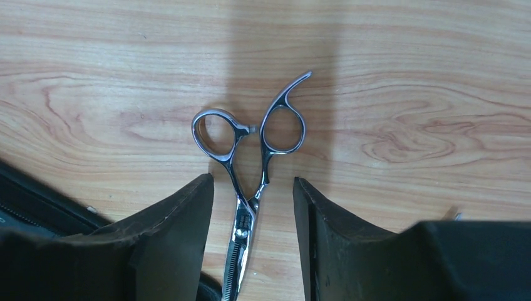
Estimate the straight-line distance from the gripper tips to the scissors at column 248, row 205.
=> About 0.7 in
